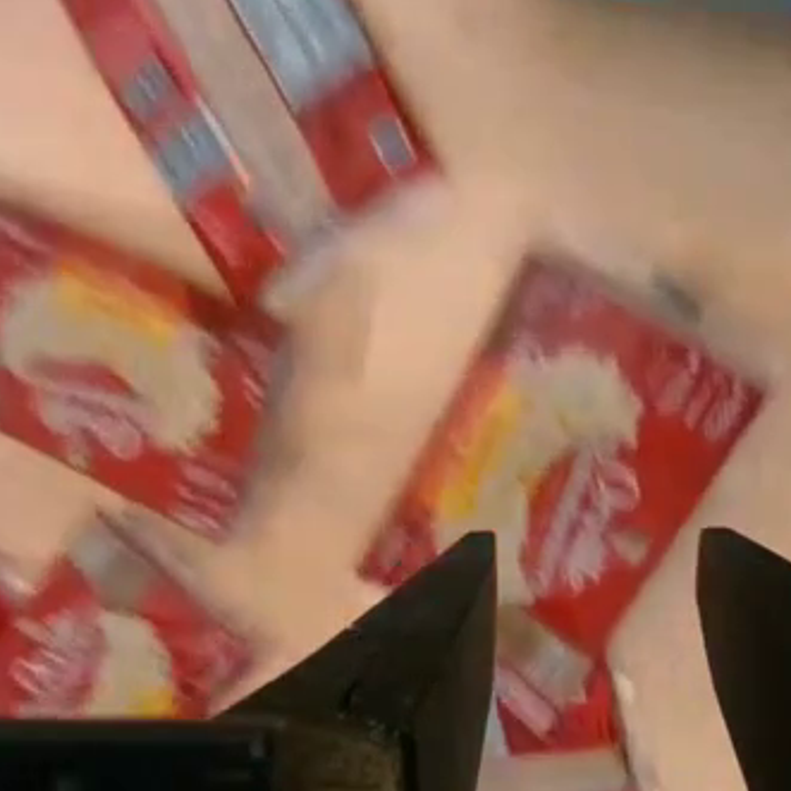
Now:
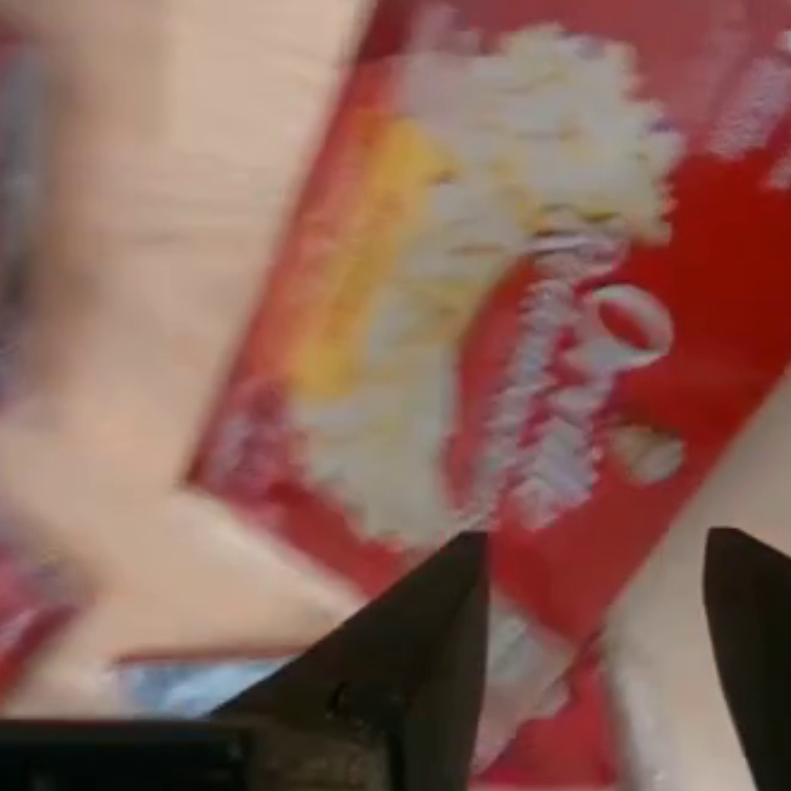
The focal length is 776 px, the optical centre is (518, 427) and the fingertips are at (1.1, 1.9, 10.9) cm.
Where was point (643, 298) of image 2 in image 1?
[626, 472]
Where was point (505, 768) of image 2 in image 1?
[554, 736]
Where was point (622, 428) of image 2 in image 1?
[617, 535]
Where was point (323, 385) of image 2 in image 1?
[450, 515]
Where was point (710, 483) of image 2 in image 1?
[663, 564]
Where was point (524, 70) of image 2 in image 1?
[566, 367]
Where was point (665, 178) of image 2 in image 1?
[636, 418]
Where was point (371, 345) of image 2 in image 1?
[481, 493]
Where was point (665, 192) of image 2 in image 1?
[636, 425]
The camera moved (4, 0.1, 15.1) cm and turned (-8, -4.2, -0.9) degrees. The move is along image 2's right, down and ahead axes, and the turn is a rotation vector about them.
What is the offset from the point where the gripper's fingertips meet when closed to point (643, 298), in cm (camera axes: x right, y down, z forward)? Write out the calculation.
Same point in image 1: (626, 472)
Lens distortion: small
Corrected for the turn = (626, 472) rotated by (8, 4.2, 0.9) degrees = (685, 365)
Disparity in y = 365 - 298 = 67 px
Pixels from centre = 365 - 427 = -62 px
Depth = (focal length · move down - pixels from centre · move ahead) / disparity = (776 · 0.1 - (-62) · 15.1) / 67 = (77.6 - (-936.2)) / 67 = 1013.8 / 67 = 15.1 cm
Right of the camera = (x - centre x) · depth / focal length = (643 - 518) · 15.1 / 776 = 2.4 cm
Down from the camera = (y - centre y) · depth / focal length = (298 - 427) · 15.1 / 776 = -2.5 cm
From the fingertips = (right, down, depth) - fingertips = (2.4, -2.5, 15.1) - (1.1, 1.9, 10.9) = (1.3, -4.4, 4.2) cm
Would closing now pinch that exact spot? no
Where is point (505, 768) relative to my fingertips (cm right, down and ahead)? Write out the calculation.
Same point in image 1: (554, 736)
Lens distortion: small
Corrected for the turn = (554, 736) rotated by (8, 4.2, 0.9) degrees = (605, 619)
Disparity in y = 619 - 768 = -149 px
Pixels from centre = 619 - 427 = 192 px
Depth = (focal length · move down - pixels from centre · move ahead) / disparity = (776 · 0.1 - 192 · 15.1) / (-149) = (77.6 - 2899.2) / (-149) = -2821.6 / (-149) = 18.9 cm
Right of the camera = (x - centre x) · depth / focal length = (505 - 518) · 18.9 / 776 = -0.3 cm
Down from the camera = (y - centre y) · depth / focal length = (768 - 427) · 18.9 / 776 = 8.3 cm
From the fingertips = (right, down, depth) - fingertips = (-0.3, 8.3, 18.9) - (1.1, 1.9, 10.9) = (-1.4, 6.4, 8.0) cm
Would closing now pinch that exact spot? no
